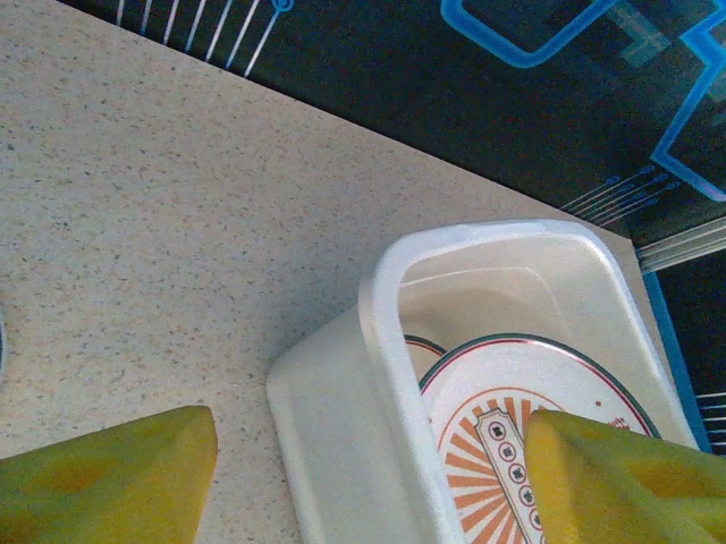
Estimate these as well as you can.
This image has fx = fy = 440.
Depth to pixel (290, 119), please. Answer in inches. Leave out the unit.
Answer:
17.0
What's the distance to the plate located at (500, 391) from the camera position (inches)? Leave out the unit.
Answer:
11.0
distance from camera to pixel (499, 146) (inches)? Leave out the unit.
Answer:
21.2
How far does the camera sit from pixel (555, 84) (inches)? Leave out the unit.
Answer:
17.8
